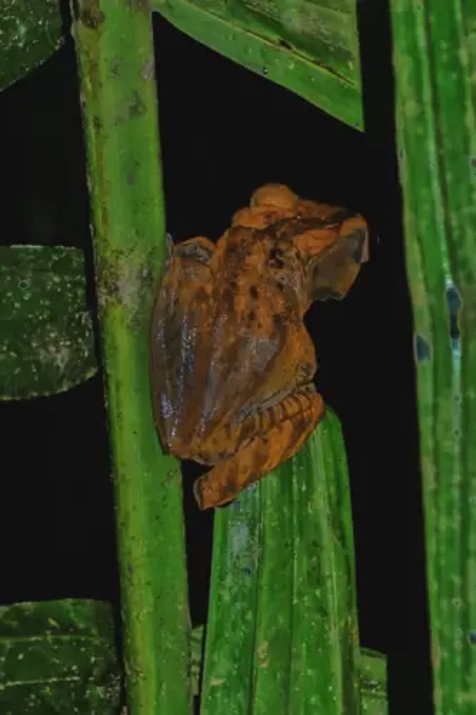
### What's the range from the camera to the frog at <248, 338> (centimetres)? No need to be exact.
28

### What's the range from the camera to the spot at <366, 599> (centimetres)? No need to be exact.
30

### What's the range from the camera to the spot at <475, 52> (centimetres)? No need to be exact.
27

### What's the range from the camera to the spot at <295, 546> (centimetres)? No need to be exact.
30

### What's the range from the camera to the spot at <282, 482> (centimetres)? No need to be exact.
29

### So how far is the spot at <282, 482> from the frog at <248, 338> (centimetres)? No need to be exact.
3

